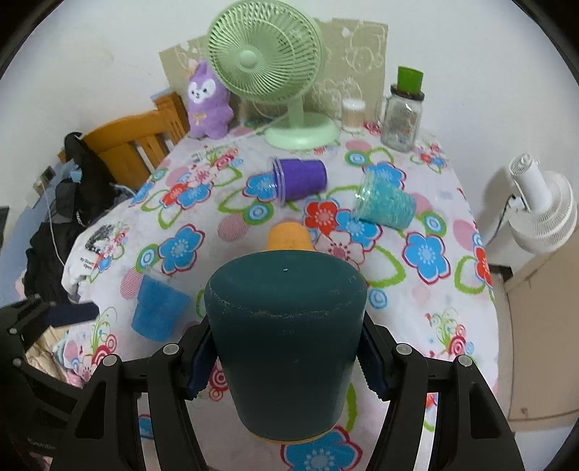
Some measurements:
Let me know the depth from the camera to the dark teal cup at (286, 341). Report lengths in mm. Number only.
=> 73
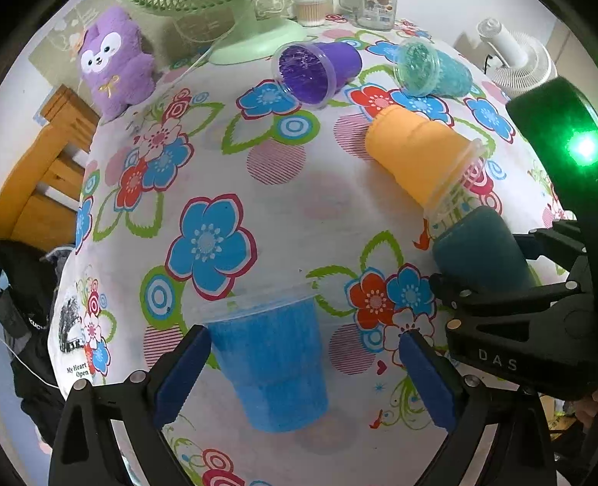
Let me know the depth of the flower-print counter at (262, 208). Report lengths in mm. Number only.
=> 194
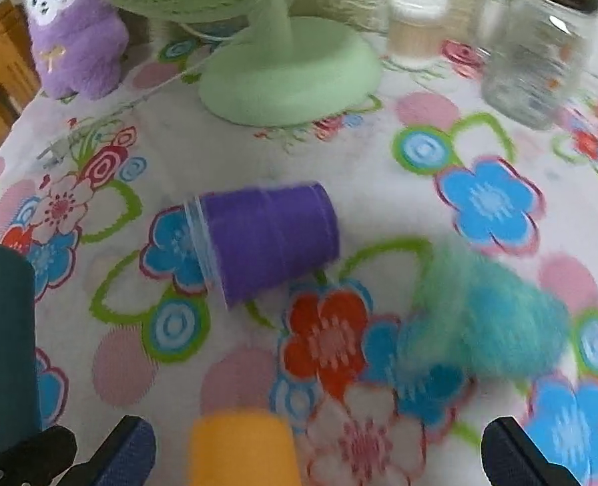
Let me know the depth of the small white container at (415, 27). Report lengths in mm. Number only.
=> 333
